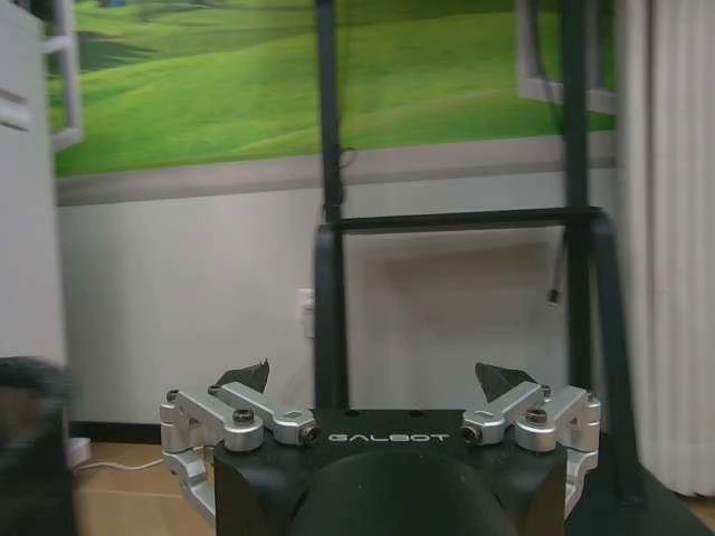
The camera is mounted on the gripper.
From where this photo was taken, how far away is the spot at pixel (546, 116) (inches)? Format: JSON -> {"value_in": 39.8}
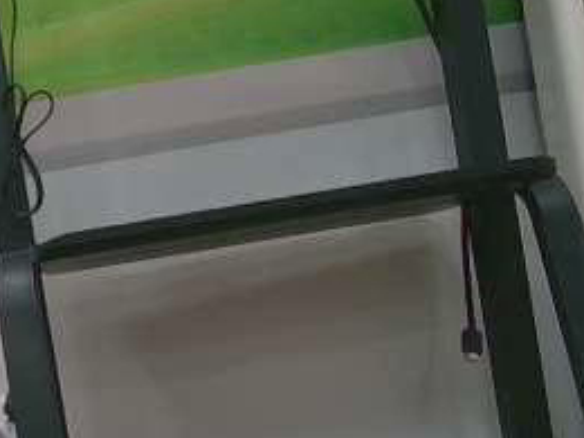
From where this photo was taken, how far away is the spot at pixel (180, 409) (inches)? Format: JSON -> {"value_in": 41.2}
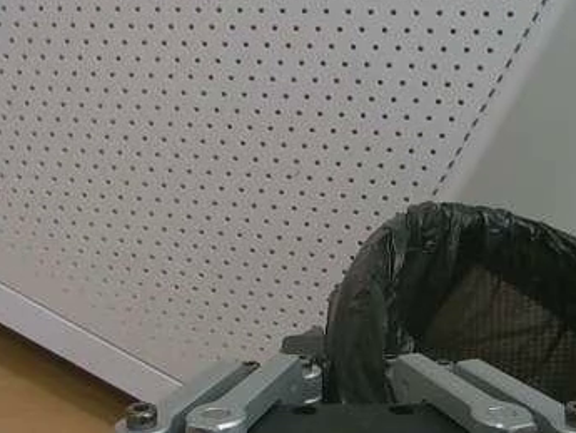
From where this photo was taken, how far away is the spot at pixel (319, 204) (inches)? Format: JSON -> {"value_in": 23.4}
